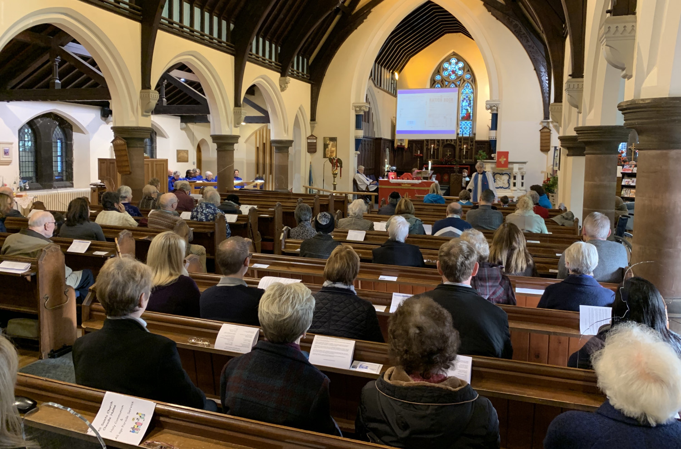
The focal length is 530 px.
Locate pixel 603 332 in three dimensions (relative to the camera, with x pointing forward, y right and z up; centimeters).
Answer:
(233, 115, -47)

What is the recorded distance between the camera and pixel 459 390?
1.59 metres

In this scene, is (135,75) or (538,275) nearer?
(538,275)

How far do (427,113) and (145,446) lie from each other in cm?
1552

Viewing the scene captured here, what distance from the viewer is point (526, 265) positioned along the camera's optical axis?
4.05m

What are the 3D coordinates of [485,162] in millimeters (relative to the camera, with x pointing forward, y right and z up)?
(15008, 4078, 1741)

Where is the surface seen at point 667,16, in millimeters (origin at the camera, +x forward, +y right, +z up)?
(4129, 2538, 1617)

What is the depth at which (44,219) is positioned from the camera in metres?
4.48

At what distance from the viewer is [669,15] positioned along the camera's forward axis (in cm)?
410

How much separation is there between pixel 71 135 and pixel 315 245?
1259 cm

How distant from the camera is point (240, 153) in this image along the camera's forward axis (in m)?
19.7

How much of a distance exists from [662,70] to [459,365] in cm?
326

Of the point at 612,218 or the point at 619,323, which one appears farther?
the point at 612,218

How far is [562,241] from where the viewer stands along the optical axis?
18.8 feet

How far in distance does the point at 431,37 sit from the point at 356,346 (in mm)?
21234

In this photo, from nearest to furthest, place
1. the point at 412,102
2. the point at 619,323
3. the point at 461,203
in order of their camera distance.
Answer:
the point at 619,323
the point at 461,203
the point at 412,102

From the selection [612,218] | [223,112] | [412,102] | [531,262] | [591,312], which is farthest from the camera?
[412,102]

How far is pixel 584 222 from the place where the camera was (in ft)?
14.2

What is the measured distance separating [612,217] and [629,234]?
1.28 meters

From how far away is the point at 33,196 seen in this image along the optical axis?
12672 millimetres

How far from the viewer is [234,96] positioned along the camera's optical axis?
41.4 ft

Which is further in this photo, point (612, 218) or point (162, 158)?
point (162, 158)

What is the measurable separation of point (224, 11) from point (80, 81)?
15.0ft
